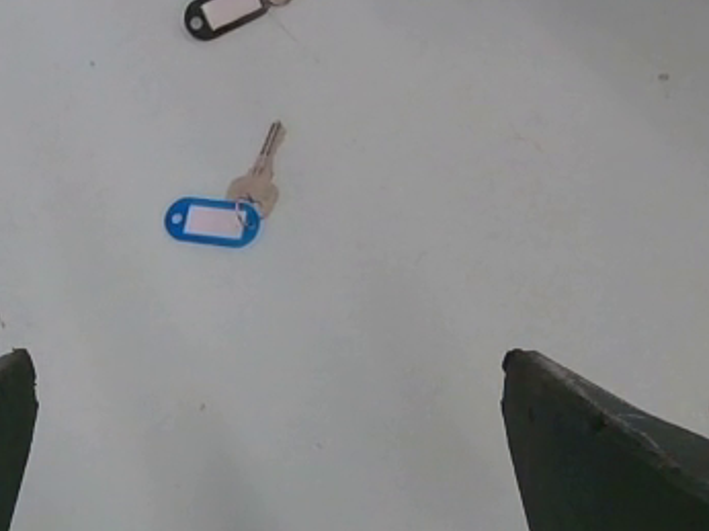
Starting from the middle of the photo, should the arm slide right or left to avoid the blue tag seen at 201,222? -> right
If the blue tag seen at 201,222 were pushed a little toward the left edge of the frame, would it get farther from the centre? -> yes
